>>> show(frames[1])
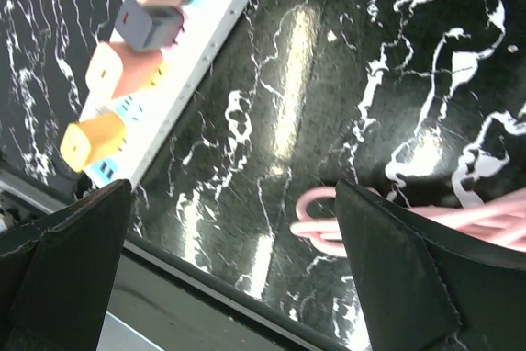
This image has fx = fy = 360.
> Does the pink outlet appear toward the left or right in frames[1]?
left
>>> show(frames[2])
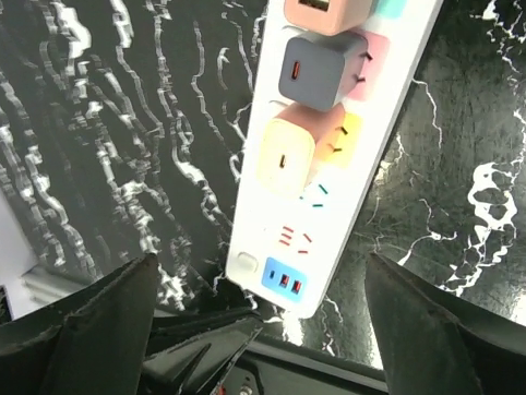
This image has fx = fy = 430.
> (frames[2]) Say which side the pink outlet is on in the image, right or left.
right
